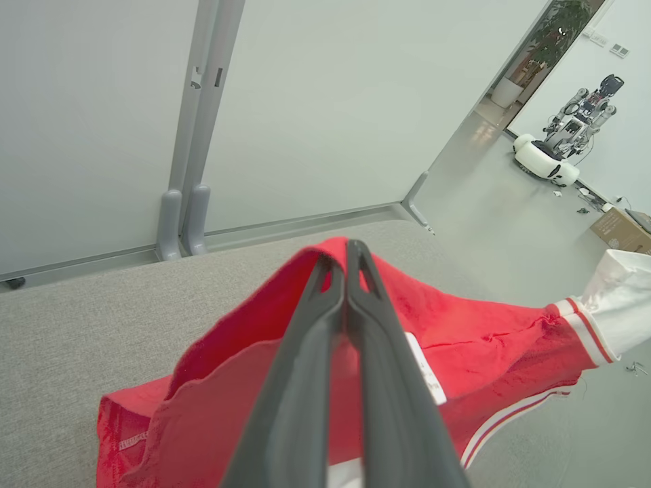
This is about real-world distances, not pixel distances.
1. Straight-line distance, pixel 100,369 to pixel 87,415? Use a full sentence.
The distance separating pixel 100,369 and pixel 87,415 is roughly 3.6 centimetres.
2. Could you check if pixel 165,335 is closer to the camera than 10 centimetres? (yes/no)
no
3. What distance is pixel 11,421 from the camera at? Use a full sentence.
Pixel 11,421 lies at roughly 23.7 centimetres from the camera.
